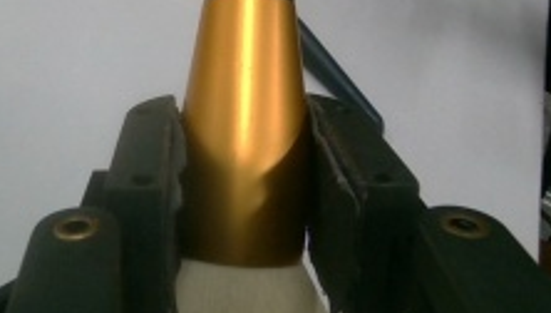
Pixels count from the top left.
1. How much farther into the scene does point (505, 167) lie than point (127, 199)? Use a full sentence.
Point (505, 167) sits deeper in the scene than point (127, 199), by 10.5 inches.
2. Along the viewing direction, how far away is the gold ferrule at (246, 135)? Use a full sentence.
Along the camera's viewing axis, the gold ferrule at (246, 135) is 3.1 inches out.
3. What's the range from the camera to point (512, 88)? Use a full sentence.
Point (512, 88) has a depth from the camera of 15.4 inches.
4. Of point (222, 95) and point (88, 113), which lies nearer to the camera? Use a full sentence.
Comparing point (222, 95) and point (88, 113), the smaller distance from the camera belongs to point (222, 95).
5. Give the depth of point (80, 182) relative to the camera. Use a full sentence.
From the viewpoint of this photo, point (80, 182) is 8.7 inches away.
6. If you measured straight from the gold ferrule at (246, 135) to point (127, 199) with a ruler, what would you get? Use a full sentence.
The distance of the gold ferrule at (246, 135) from point (127, 199) is about 0.8 inches.
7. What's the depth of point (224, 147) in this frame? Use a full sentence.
Point (224, 147) lies at roughly 3.1 inches from the camera.
